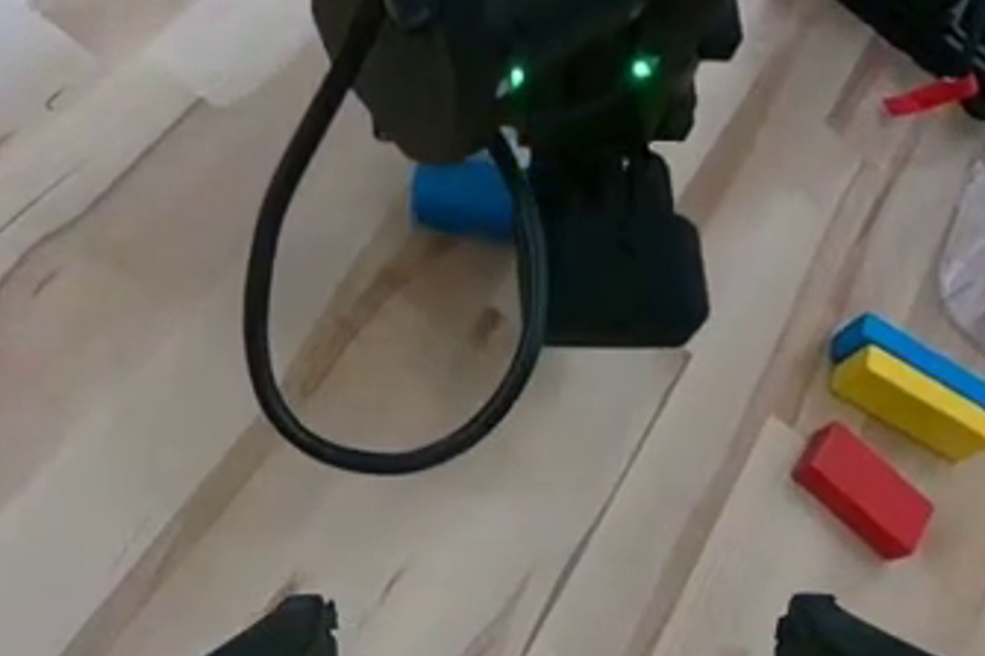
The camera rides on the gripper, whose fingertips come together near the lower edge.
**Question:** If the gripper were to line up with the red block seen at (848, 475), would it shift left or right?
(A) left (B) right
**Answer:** (B) right

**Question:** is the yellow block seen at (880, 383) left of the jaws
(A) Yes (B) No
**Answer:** (B) No

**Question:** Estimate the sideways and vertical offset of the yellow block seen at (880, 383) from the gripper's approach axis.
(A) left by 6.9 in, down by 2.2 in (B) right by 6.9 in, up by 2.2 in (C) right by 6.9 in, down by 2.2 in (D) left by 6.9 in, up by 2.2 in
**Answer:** (C) right by 6.9 in, down by 2.2 in

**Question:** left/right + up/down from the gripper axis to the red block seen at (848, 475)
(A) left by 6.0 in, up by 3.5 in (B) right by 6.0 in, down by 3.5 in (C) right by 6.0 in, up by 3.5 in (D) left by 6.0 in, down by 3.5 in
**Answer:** (B) right by 6.0 in, down by 3.5 in

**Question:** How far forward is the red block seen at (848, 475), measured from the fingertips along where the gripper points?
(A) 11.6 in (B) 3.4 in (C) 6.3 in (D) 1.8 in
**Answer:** (A) 11.6 in

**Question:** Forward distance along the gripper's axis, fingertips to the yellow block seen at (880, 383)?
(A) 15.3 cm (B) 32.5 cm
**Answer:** (B) 32.5 cm

